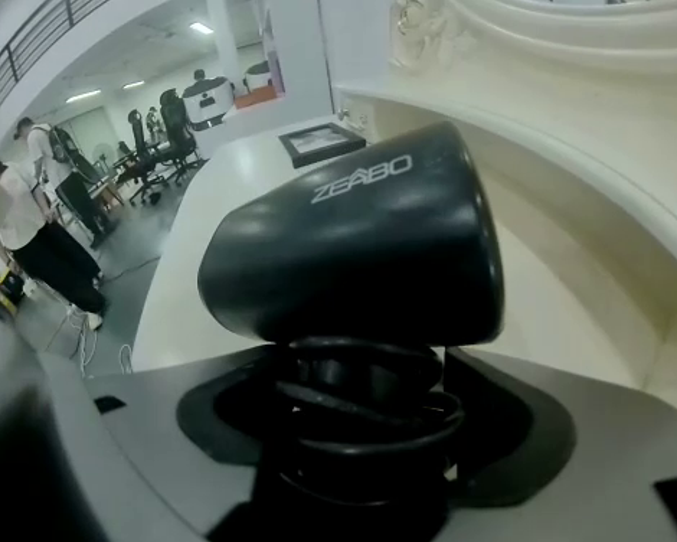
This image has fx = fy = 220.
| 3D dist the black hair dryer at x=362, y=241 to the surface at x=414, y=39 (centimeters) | 40.4 |
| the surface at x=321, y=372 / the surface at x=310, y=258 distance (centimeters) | 4.6 |
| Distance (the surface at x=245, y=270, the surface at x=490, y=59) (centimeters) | 31.3 |
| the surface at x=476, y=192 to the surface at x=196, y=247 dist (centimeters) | 23.9 |
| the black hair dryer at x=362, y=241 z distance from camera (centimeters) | 5.8 |
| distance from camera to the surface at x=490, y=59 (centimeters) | 13.9 |
